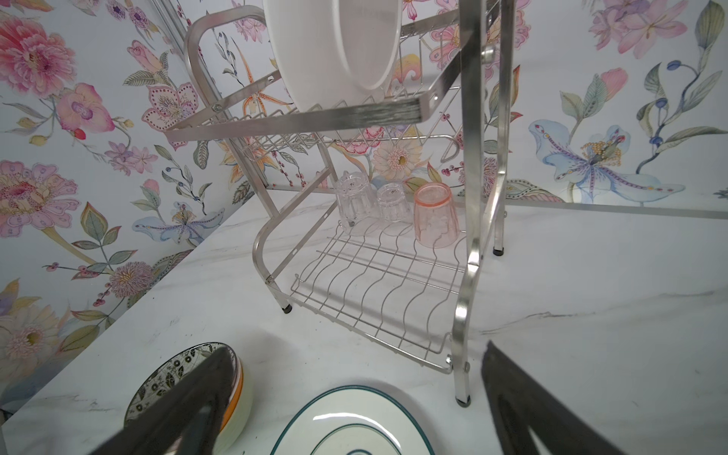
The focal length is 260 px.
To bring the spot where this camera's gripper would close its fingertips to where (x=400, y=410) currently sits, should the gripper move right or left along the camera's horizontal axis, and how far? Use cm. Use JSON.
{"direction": "right", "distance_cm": 5.4}

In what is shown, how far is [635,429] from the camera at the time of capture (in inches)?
9.69

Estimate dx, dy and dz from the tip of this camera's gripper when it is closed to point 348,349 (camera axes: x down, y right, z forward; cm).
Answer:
(14.0, -0.8, 29.1)

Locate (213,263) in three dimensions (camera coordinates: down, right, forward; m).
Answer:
(0.115, -0.360, 0.652)

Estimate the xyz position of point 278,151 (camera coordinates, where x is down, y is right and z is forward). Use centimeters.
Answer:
(-19.2, -24.4, 82.2)

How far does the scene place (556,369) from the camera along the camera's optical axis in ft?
0.974

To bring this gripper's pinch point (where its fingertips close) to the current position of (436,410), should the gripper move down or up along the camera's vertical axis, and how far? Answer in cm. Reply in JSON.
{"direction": "down", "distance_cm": 16.5}

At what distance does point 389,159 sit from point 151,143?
2.062ft

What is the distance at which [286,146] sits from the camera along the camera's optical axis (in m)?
0.791

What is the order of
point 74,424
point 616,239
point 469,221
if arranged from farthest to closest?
point 74,424 → point 616,239 → point 469,221

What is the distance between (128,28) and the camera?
61.4 centimetres

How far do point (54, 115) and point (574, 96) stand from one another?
0.990m

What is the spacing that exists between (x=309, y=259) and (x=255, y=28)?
521 millimetres

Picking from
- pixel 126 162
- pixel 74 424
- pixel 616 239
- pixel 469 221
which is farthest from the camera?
pixel 126 162

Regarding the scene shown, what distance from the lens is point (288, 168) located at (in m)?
0.846

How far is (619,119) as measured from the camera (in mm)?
403

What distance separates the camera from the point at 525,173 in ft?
1.691

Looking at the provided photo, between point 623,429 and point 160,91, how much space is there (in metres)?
1.023

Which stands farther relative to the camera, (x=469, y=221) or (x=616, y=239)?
(x=616, y=239)

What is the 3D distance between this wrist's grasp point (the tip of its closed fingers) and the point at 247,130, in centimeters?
16.6

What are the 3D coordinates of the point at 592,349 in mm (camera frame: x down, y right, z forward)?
(148, 282, 301)

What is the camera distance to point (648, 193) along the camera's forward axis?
17.13 inches

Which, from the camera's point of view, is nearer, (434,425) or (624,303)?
(434,425)

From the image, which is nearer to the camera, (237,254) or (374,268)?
(374,268)

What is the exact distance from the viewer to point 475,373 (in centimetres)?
31.6

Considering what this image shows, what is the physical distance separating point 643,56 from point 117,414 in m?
0.938

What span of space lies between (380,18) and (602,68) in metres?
0.381
